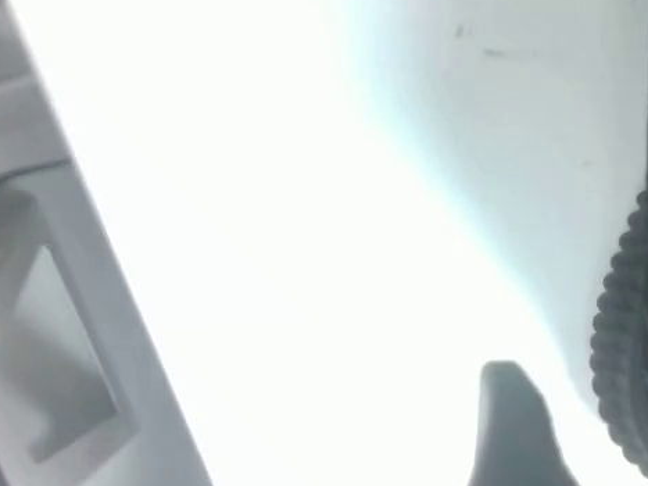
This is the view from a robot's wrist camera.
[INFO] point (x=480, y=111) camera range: 25.7 cm
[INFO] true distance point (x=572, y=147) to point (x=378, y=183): 6.1 cm
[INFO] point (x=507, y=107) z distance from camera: 25.5 cm
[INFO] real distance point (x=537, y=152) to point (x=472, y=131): 2.1 cm
